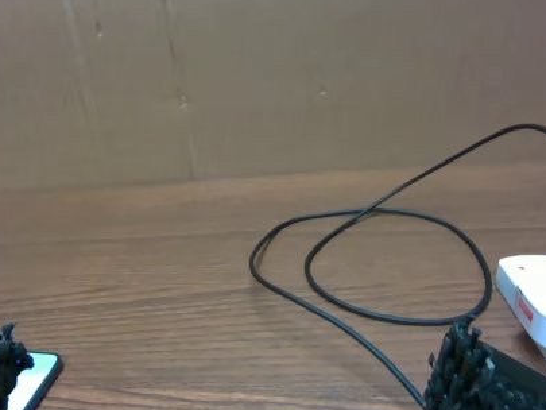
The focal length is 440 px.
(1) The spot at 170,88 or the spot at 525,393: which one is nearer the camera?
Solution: The spot at 525,393
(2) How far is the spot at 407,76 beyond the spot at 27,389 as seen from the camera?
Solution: 10.1in
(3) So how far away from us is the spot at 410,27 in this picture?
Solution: 21.4in
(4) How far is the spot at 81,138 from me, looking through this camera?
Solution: 24.8in
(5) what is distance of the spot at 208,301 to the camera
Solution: 15.8in
